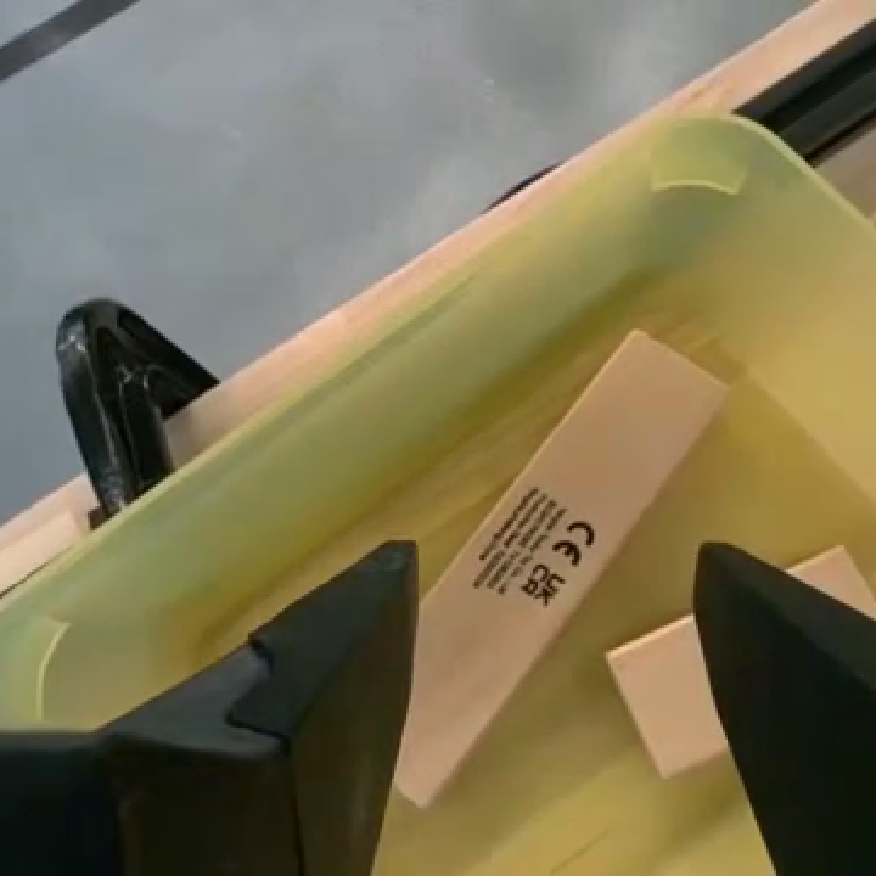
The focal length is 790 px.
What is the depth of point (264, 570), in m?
0.197
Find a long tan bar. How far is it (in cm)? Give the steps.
Location: (553, 560)
Opposite edges: (480, 529), (581, 601)
Span in the image = sqrt((581 - 480)^2 + (601 - 529)^2) = 124 px
Physical span: about 2.8 cm
Distance = focal length * physical span / span in the image = 790 * 2.8 / 124 = 17.8 cm
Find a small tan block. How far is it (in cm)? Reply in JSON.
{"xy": [667, 699], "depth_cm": 17.0}
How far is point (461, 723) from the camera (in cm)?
17.2
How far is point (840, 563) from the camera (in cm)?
17.6
